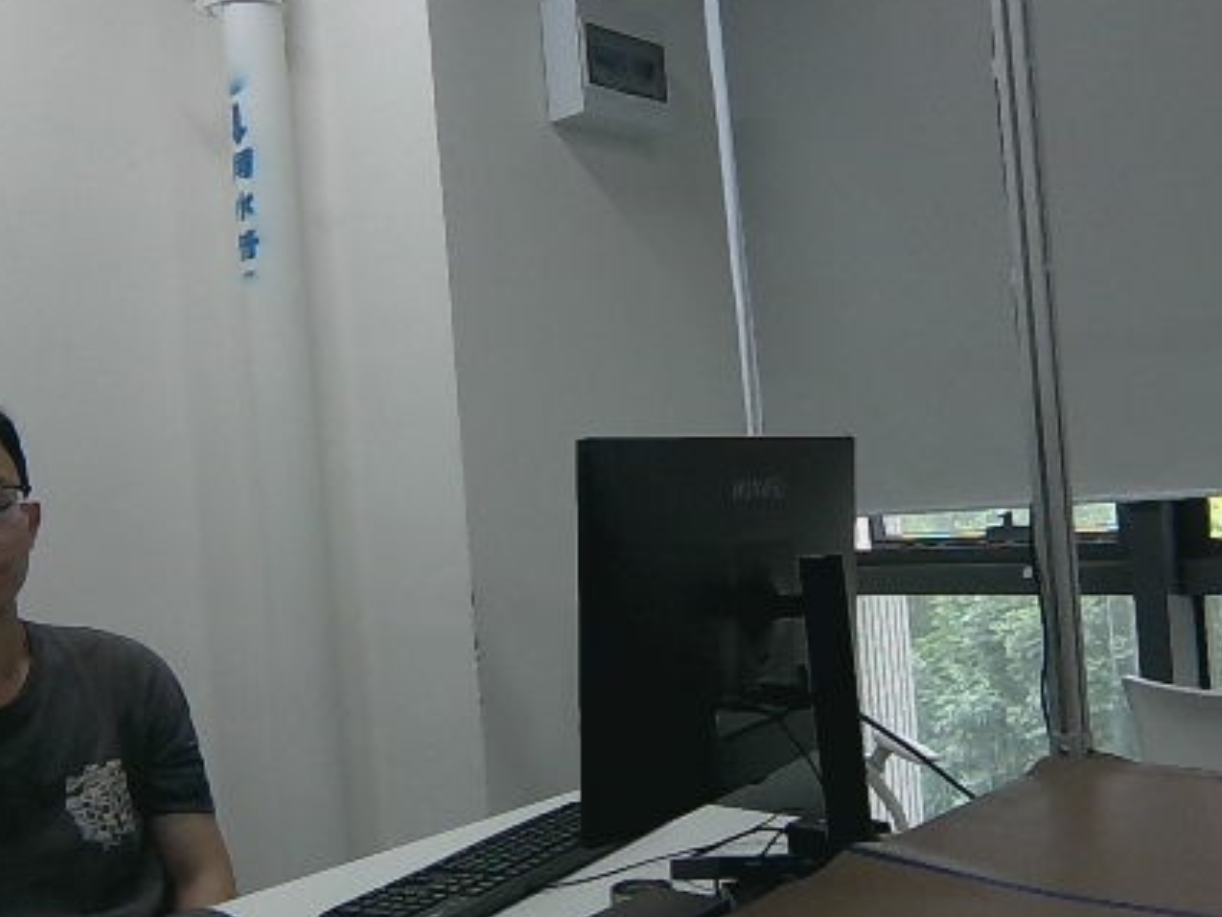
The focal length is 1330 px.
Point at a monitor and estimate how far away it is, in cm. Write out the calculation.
Pixel: (714, 541)
Opposite edges: (720, 439), (725, 801)
Span in pixels = √((725 − 720)² + (801 − 439)²) = 362 px
True span ≈ 32.1 cm
Distance = focal length × true span / span in pixels = 1330 × 32.1 / 362 = 117.9 cm
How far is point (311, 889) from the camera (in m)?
1.441
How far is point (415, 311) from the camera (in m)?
2.522
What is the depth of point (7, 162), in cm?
254.4
